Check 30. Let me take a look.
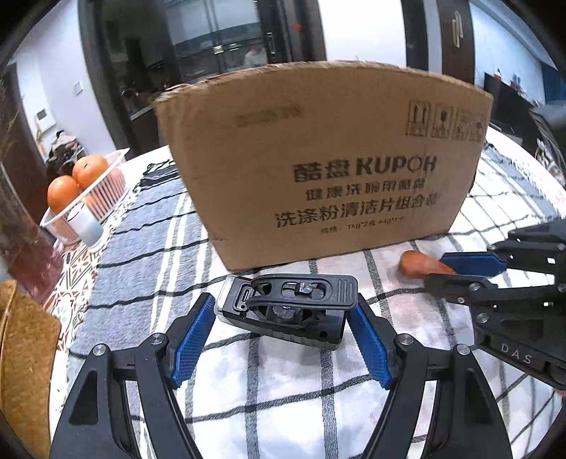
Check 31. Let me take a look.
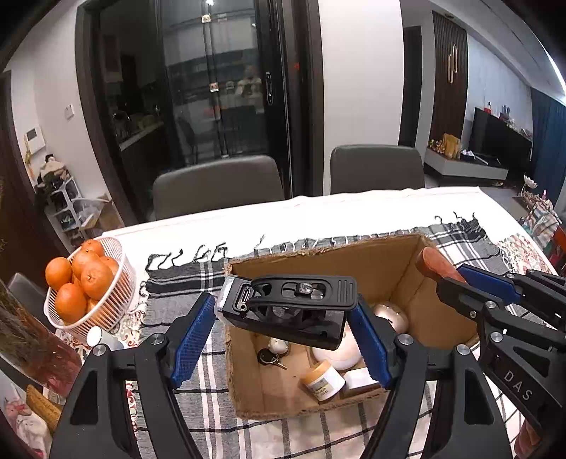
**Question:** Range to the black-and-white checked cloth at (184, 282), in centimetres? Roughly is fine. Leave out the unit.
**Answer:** 38

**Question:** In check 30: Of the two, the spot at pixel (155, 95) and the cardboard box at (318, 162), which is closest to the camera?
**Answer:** cardboard box at (318, 162)

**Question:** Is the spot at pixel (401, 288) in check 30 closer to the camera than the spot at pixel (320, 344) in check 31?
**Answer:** nope

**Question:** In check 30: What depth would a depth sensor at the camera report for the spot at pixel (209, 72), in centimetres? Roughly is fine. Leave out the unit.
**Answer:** 243

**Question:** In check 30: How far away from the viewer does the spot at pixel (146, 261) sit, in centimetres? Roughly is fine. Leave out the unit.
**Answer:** 22

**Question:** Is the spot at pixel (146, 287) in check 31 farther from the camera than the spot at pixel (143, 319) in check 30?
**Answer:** yep

